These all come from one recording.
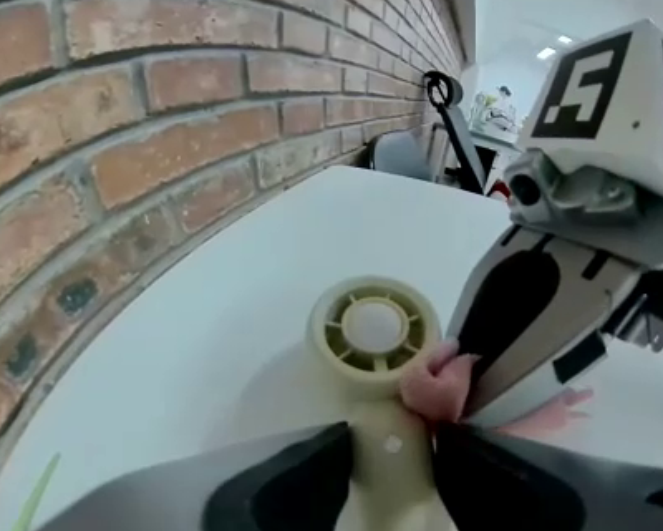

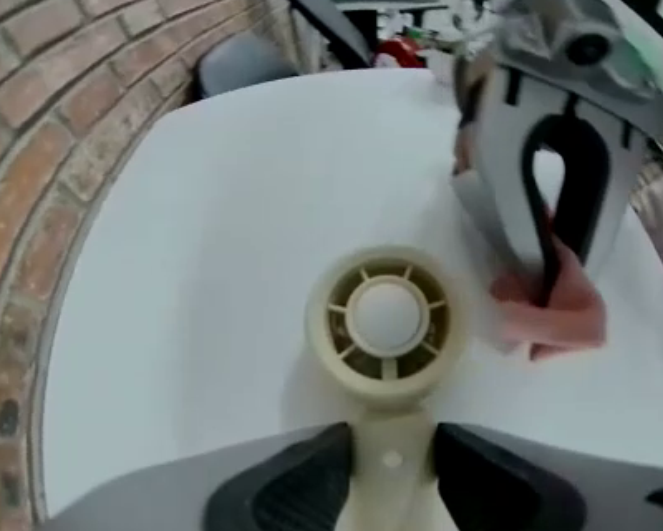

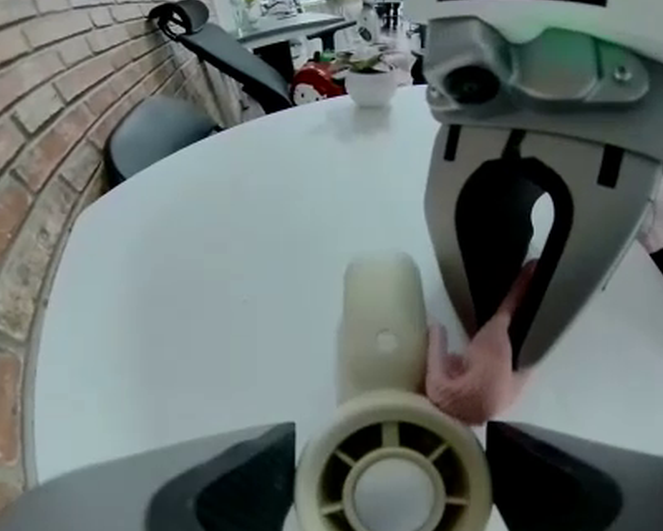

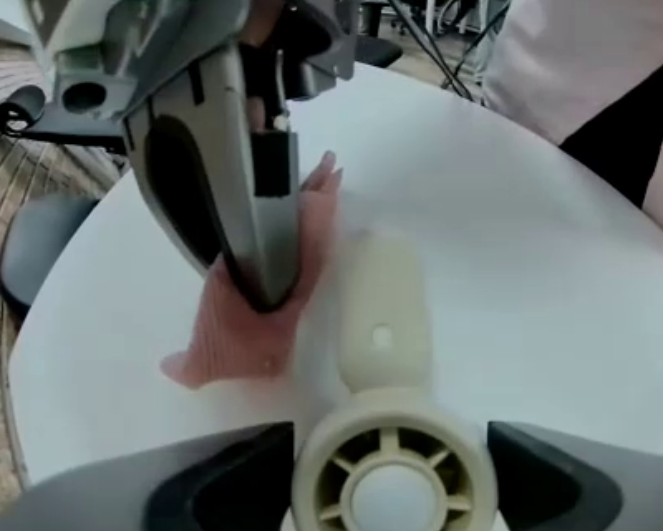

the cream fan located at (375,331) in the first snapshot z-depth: 0.112 meters.
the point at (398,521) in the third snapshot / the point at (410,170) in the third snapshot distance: 0.227 meters.
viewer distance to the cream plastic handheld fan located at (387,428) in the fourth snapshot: 0.069 meters.
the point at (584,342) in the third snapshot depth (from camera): 0.097 meters.
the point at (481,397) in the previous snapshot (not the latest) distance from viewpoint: 0.067 meters.
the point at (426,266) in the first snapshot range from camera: 0.224 meters.
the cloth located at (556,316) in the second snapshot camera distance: 0.073 meters.
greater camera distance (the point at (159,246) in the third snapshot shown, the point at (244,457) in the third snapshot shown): The point at (159,246) in the third snapshot shown.
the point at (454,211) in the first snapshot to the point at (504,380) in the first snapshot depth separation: 0.249 meters.
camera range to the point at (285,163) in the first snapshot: 0.363 meters.
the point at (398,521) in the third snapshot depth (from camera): 0.052 meters.
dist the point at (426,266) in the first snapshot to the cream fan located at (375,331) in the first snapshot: 0.136 meters.
